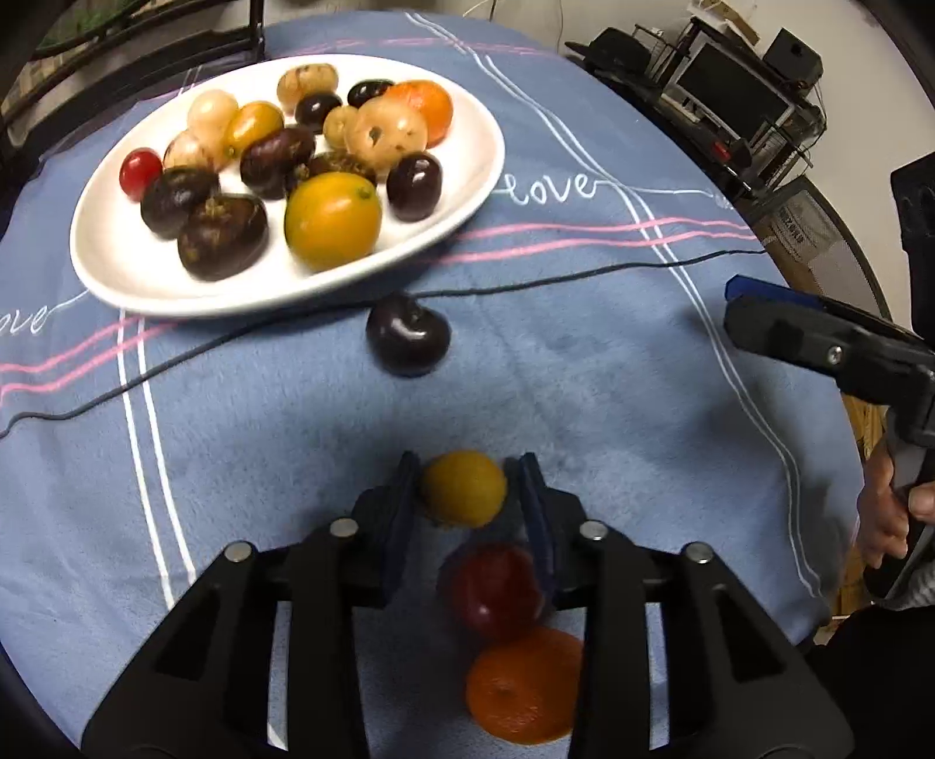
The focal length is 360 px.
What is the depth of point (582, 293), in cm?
17.7
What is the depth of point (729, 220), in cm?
27.0
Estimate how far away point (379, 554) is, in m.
0.071
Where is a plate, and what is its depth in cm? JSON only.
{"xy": [480, 174], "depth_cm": 15.8}
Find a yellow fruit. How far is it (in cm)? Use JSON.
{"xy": [464, 487], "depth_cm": 10.7}
